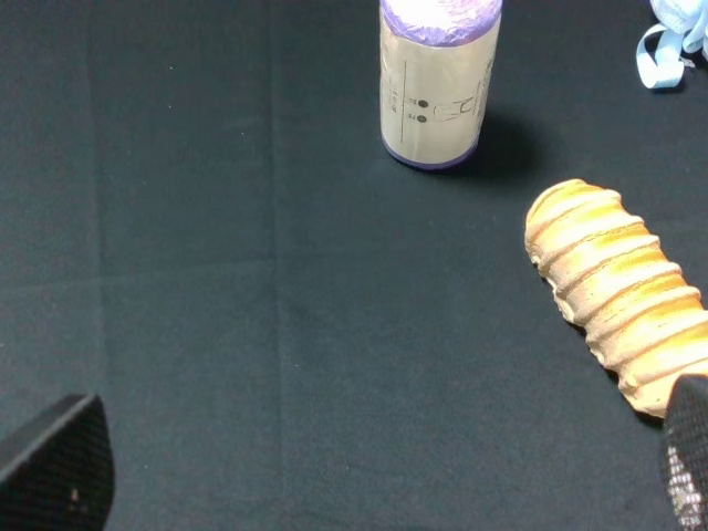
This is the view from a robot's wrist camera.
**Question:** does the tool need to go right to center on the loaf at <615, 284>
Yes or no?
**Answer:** Yes

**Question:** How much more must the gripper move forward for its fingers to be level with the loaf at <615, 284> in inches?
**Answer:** 8.4 inches

